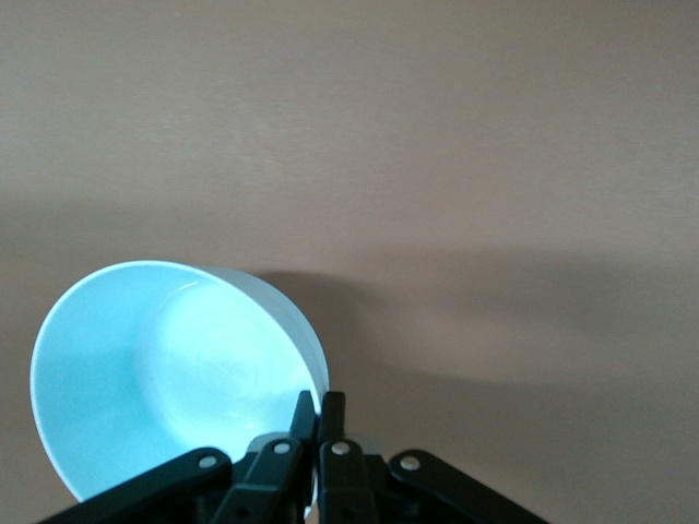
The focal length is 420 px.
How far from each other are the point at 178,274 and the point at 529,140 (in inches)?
6.53

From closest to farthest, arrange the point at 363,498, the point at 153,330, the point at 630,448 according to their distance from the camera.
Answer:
the point at 363,498, the point at 153,330, the point at 630,448

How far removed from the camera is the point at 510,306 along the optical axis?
0.205 meters

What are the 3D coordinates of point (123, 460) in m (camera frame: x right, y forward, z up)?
(-0.093, 0.170, -0.080)

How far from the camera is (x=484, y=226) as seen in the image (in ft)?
0.662

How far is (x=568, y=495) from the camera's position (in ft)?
0.701

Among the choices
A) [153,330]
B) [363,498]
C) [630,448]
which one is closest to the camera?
[363,498]

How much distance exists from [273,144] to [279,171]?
0.045 ft

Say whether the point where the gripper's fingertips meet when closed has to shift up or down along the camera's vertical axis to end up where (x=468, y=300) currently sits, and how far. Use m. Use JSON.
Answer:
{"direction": "up", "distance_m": 0.042}

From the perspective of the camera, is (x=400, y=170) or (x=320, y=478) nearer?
(x=320, y=478)

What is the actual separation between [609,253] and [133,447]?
0.229 meters

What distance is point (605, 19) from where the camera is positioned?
0.184 meters

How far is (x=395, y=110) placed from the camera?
0.657ft

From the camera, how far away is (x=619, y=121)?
0.621 feet

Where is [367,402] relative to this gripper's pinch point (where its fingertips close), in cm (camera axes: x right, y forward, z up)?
(1.9, 5.5, -1.2)

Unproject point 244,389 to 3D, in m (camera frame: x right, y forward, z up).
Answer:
(-0.048, 0.187, -0.056)

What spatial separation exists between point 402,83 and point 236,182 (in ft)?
0.310

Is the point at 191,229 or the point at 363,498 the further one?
the point at 191,229

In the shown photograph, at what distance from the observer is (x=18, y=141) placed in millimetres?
225

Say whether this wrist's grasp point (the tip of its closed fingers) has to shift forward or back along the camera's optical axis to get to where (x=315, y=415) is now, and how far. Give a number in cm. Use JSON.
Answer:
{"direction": "back", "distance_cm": 2.3}

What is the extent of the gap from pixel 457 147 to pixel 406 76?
4.1 cm

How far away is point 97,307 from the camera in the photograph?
16.2 centimetres

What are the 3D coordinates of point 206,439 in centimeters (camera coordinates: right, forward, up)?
(-6.5, 18.9, -7.9)

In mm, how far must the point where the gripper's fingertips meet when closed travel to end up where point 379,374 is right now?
58

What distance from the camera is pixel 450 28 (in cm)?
19.2

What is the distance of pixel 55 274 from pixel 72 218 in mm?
34

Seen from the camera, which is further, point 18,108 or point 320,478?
point 18,108
